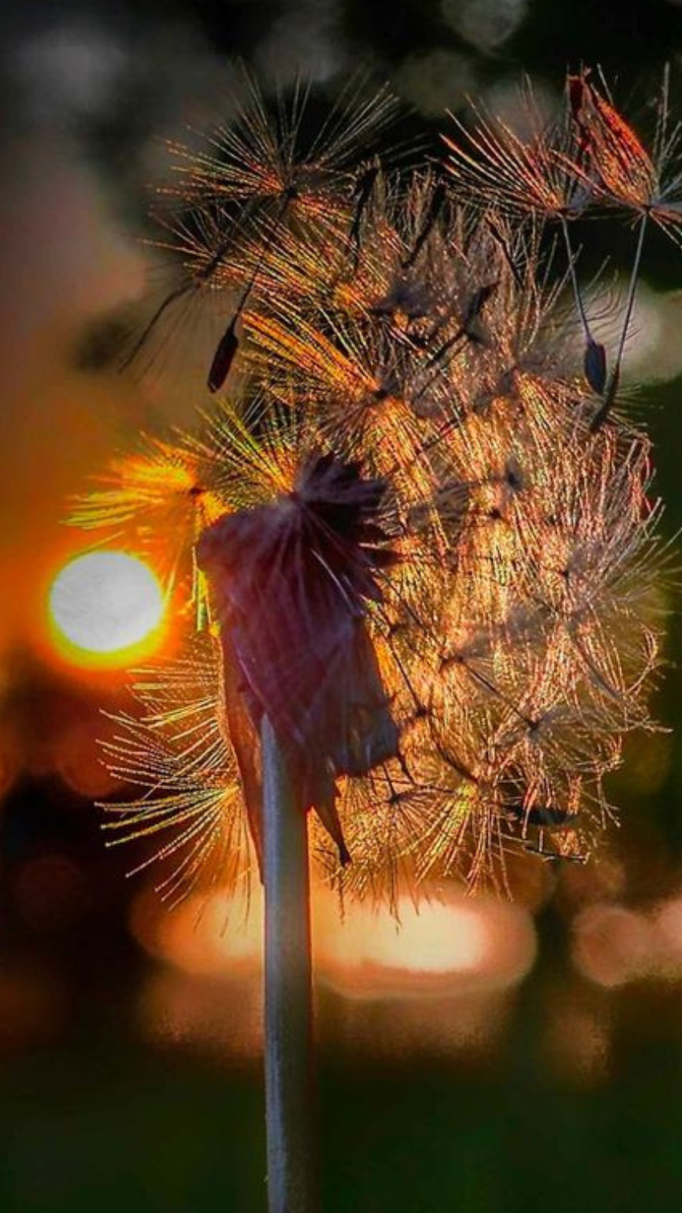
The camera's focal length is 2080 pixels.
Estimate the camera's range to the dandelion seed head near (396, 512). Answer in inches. 4.1
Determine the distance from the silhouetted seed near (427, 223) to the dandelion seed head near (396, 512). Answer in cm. 1.5
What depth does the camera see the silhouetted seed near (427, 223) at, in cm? 10.7
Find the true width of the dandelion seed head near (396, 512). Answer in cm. 2.9
